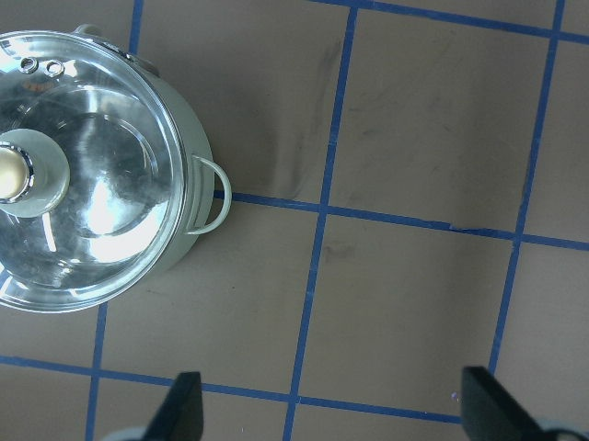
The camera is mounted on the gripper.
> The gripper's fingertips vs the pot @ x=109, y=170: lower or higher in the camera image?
lower
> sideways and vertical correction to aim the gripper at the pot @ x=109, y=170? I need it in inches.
left by 6.9 inches / up by 3.2 inches
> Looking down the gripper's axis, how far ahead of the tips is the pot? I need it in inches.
8.5 inches
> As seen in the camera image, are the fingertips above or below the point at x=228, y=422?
above
